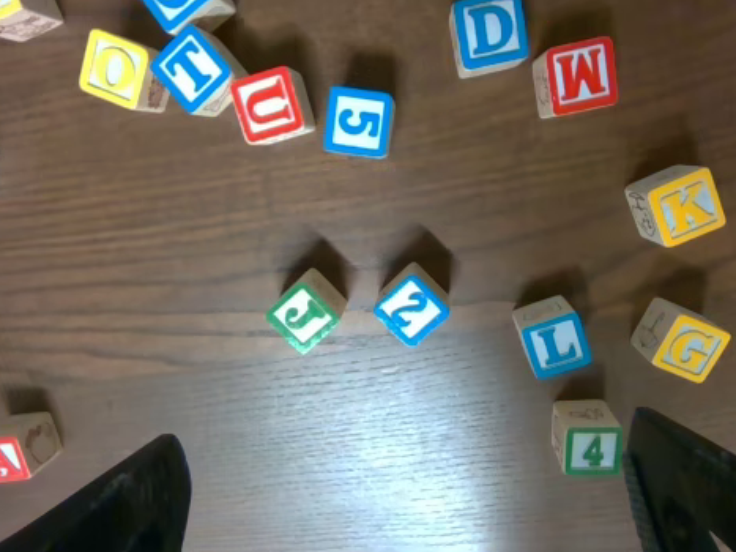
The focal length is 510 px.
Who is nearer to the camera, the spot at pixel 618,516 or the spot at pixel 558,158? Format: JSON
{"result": "spot at pixel 558,158"}
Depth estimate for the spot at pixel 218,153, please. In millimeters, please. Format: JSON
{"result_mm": 286}
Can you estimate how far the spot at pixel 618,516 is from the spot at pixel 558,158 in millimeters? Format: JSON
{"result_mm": 229}
